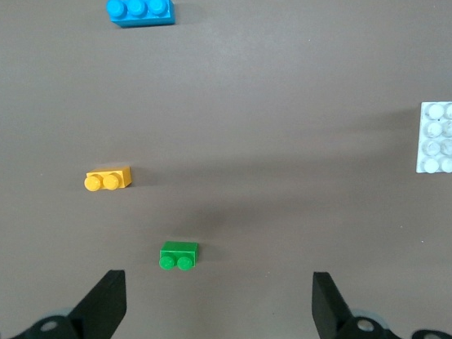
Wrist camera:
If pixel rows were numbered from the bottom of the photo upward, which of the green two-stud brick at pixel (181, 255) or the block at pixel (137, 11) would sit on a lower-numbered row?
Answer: the green two-stud brick
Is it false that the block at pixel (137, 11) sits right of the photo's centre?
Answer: yes
